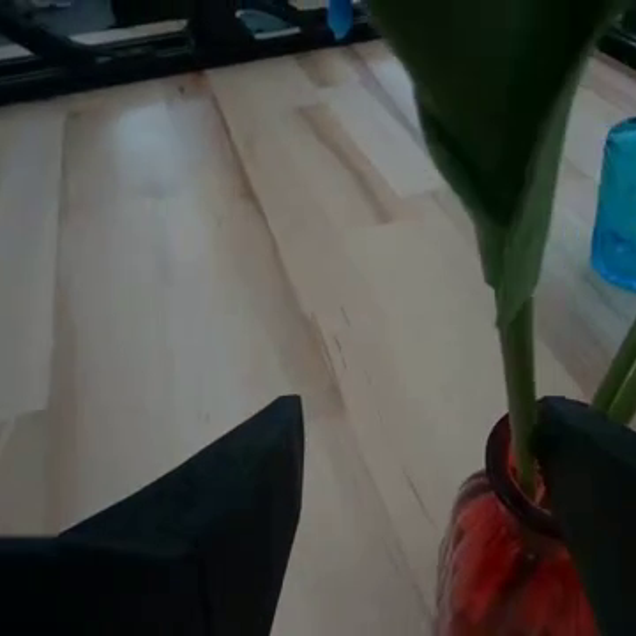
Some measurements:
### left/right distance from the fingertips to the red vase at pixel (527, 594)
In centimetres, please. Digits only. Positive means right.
+2.3

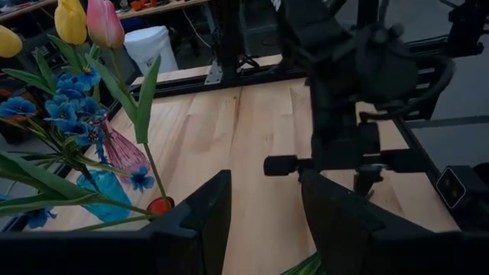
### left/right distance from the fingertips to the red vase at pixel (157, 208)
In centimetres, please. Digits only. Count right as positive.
-12.4

